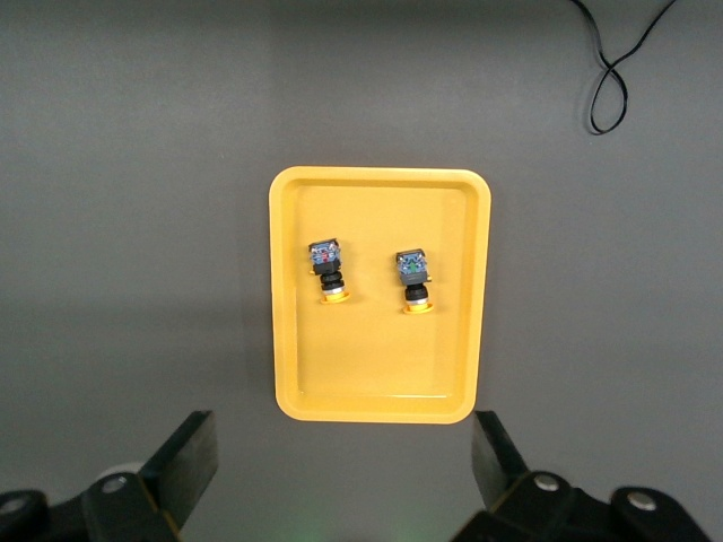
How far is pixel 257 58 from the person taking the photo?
0.518m

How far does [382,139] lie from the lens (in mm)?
535

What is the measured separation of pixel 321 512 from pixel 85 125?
625mm

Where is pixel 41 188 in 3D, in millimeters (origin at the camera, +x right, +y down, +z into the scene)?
(-417, -109, 558)

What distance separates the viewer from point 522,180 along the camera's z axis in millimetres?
541

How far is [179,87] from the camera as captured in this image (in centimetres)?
52.7

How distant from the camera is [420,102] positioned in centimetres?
52.4

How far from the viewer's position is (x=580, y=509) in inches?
3.92

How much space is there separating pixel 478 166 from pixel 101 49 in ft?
1.566

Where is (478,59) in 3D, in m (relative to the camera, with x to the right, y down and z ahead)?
(0.134, -0.252, 0.512)

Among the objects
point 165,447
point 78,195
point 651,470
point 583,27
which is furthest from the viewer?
point 651,470

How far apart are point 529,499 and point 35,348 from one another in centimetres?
71.5

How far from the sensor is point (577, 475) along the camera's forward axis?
632mm

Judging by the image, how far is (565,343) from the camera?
1.926ft

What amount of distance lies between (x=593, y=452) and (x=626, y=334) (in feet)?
0.593

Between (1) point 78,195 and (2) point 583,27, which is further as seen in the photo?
(1) point 78,195

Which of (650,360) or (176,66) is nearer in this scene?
(176,66)

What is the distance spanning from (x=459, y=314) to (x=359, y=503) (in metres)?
0.327

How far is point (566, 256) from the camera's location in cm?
56.1

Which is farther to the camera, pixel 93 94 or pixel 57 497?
pixel 57 497

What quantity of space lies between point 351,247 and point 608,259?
1.086ft

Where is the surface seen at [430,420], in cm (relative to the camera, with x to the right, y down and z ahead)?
(9.0, 20.2, 59.5)

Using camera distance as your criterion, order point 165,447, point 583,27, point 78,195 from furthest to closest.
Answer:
point 78,195
point 583,27
point 165,447
